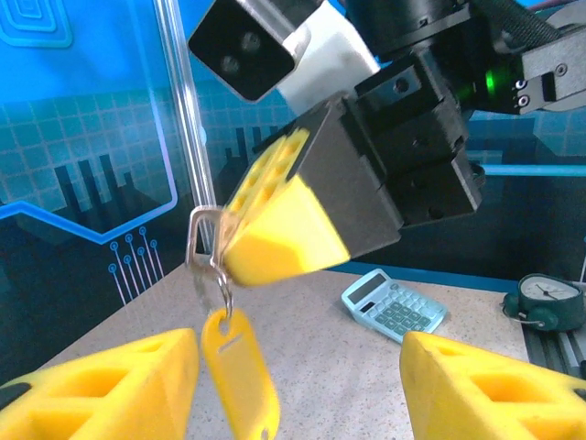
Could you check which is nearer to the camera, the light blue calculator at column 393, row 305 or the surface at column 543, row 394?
surface at column 543, row 394

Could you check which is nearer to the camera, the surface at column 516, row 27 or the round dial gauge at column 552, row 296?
surface at column 516, row 27

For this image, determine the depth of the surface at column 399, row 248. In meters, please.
0.745

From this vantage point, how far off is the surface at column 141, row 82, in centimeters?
71.6

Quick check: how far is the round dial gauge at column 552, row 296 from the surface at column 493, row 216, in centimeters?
16.7

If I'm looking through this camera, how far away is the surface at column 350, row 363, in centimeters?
51.3

